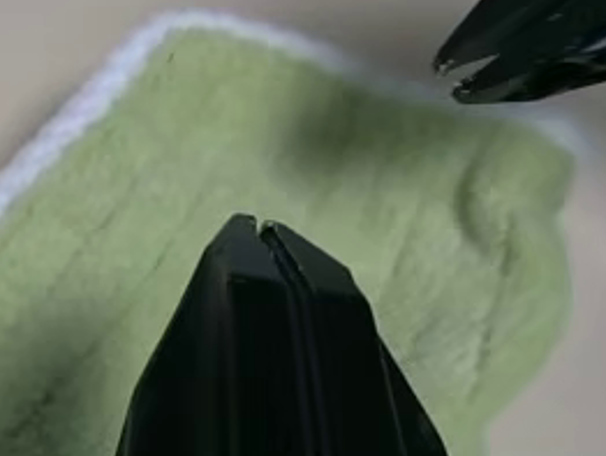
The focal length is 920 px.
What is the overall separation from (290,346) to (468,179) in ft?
0.618

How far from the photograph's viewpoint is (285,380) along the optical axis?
0.095 metres

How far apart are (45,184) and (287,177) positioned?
0.071m

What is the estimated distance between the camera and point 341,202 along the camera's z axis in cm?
25.7

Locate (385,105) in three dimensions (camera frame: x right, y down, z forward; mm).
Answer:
(24, -37, 276)

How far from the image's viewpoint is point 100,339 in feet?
0.658

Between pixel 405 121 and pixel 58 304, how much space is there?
0.409 ft

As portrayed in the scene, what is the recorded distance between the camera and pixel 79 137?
221mm

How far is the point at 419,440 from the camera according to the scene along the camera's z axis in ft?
0.314

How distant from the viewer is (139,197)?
22.3 centimetres

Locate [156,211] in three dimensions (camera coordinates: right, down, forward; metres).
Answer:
(-0.036, -0.004, 0.223)

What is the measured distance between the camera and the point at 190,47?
0.255m

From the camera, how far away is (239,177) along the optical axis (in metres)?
0.244

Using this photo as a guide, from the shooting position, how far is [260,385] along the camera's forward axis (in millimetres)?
93

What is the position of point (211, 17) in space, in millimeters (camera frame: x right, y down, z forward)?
(-27, -61, 263)
